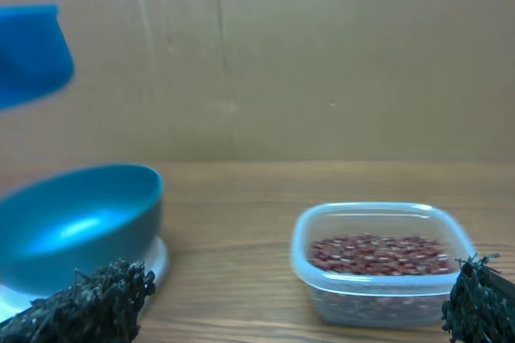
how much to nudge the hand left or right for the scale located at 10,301 263 millimetres to the left.
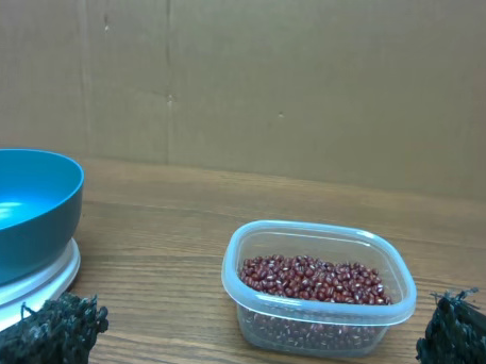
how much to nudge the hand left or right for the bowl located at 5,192 277 millimetres to the left.
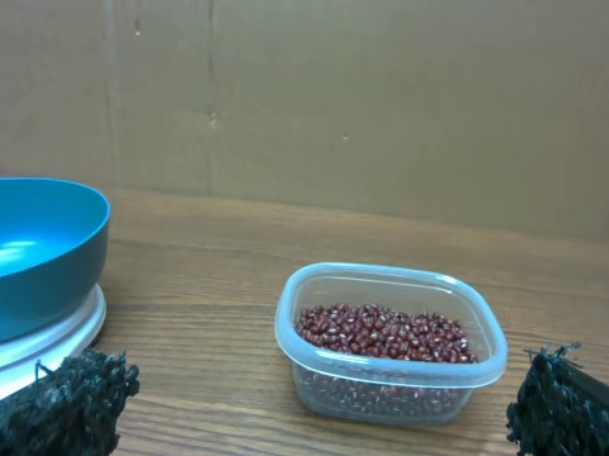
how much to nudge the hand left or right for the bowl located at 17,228 277 millimetres to the left.
